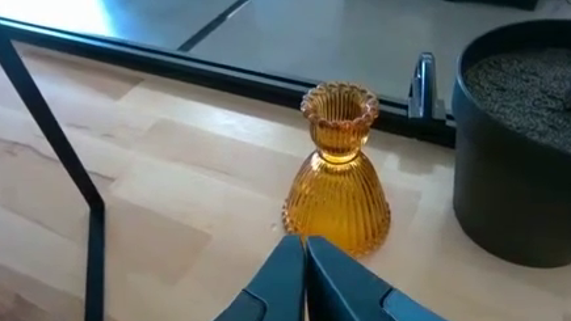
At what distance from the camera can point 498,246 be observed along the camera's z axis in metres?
0.242

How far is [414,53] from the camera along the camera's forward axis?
6.573ft

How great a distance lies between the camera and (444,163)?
30.7cm

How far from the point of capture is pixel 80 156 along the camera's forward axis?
1.107 feet

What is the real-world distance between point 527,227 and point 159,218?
21.8cm

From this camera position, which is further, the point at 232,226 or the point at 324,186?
the point at 232,226

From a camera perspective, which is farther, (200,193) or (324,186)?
(200,193)

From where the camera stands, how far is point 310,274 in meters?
0.091

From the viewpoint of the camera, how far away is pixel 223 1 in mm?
2557

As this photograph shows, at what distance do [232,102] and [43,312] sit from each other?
0.712 ft

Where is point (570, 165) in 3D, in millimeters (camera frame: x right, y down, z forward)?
(114, 2, 174)

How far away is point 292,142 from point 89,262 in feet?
0.546

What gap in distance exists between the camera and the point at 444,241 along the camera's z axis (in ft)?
0.849

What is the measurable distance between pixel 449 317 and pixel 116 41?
1.298 feet

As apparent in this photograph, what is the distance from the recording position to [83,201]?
11.86 inches

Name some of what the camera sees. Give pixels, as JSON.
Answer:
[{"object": "black pot", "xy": [569, 150]}]

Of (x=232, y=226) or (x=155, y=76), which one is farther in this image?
(x=155, y=76)

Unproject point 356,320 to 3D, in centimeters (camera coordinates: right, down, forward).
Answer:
(1.1, 2.5, 6.7)
